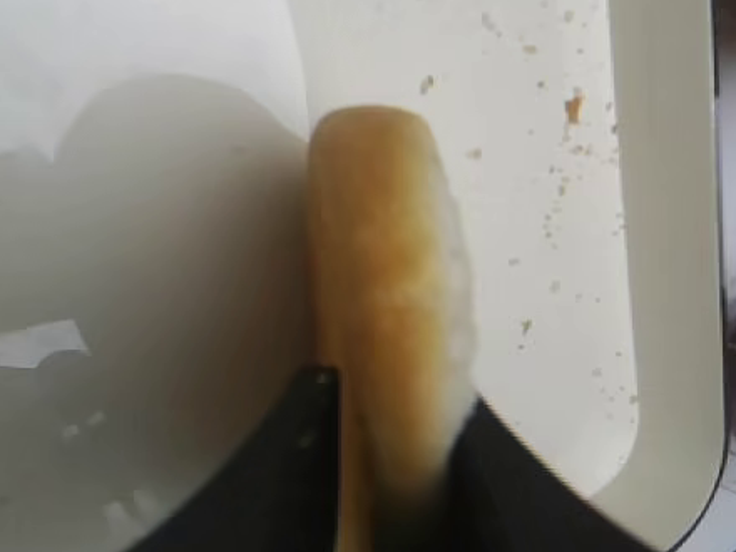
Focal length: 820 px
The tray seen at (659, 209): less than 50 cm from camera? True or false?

true

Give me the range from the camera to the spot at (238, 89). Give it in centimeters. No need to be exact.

16 cm

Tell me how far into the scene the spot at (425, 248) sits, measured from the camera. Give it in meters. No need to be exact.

0.10 m

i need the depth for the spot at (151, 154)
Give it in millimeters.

150 mm

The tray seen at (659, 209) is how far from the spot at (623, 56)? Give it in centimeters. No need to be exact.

4 cm

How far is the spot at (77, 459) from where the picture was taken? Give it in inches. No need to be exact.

6 in

